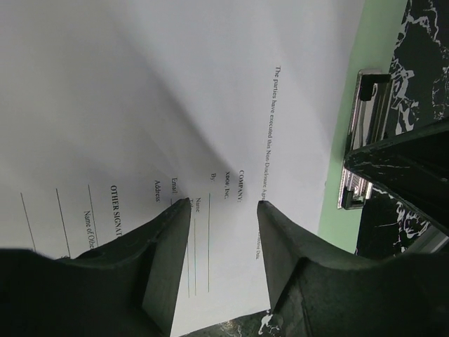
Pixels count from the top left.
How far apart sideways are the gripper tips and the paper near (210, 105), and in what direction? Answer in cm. Approximately 0.6 cm left.
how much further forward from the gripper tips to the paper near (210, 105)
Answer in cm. Estimated 3.3 cm.
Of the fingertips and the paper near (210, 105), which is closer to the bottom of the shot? The fingertips are closer to the bottom edge than the paper near (210, 105).
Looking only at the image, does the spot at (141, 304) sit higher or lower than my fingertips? In the image, the spot at (141, 304) appears lower than the fingertips.
